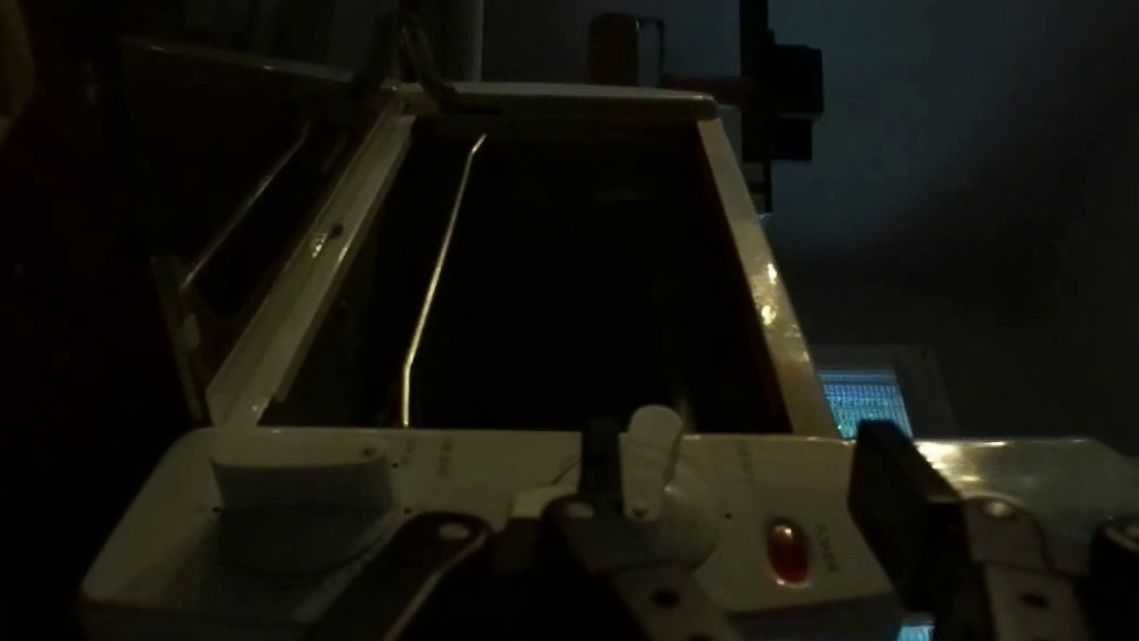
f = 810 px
Which side of centre would the red light at x=788, y=554 appear on in a copy of this photo wrongly mirrored left-to-right once, left or right? Return JSON.
Answer: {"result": "left"}
Making a two-panel strip of the end knob at x=299, y=481 and the pale control strip at x=476, y=465 arranged as they are in the photo, which panel goes on the right, the end knob at x=299, y=481 or the pale control strip at x=476, y=465? Return JSON.
Answer: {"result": "the pale control strip"}
Of the two upright gridlines in a rule-of-thirds overlay, which one, left or right, is closer to the red light at x=788, y=554? Return JSON.
Answer: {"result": "right"}
Sorting the end knob at x=299, y=481 and the pale control strip at x=476, y=465 by pixel x in ascending order, which comes first, the end knob at x=299, y=481 or the pale control strip at x=476, y=465? Return JSON.
Answer: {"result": "the end knob"}
